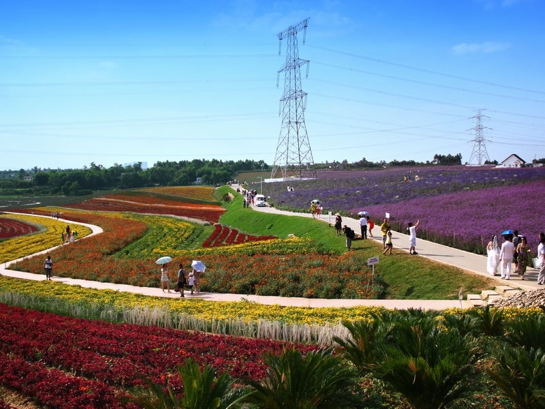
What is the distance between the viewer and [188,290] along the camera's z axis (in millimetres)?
22981

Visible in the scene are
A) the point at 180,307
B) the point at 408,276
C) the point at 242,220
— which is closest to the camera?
the point at 180,307

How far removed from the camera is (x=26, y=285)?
22966mm

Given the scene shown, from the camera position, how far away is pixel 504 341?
9722 mm

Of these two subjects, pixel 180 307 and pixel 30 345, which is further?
pixel 180 307

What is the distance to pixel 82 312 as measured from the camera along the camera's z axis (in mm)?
15409

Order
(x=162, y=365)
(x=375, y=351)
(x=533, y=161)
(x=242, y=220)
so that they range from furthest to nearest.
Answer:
(x=533, y=161), (x=242, y=220), (x=162, y=365), (x=375, y=351)

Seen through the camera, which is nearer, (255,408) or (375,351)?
(255,408)

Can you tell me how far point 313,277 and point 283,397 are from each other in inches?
590

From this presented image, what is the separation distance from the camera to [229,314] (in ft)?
50.4

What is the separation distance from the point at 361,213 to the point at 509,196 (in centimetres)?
1320

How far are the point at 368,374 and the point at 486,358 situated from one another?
2.42 m

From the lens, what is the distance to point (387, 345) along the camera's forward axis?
825 cm

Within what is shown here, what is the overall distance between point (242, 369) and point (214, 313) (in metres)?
6.15

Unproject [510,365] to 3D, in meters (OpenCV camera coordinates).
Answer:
(3.96, 2.67, 7.91)

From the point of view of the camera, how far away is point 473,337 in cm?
1000

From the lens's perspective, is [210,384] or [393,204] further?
[393,204]

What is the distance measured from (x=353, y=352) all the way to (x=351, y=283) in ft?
38.0

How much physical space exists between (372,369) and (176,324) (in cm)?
757

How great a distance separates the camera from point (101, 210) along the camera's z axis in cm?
6396

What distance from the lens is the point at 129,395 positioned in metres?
7.23

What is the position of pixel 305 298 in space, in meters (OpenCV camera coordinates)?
(1.38, 3.94, 19.97)

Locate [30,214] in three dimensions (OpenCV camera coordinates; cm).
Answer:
(-2993, 123, 5984)
